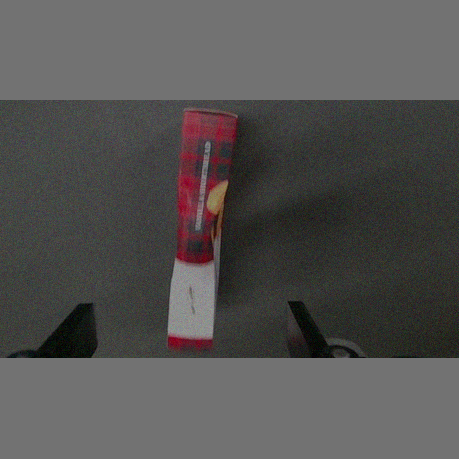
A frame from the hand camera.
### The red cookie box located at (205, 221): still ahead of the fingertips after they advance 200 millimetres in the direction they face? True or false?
False

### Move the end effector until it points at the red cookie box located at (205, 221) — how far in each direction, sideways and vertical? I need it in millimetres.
right 7 / up 19

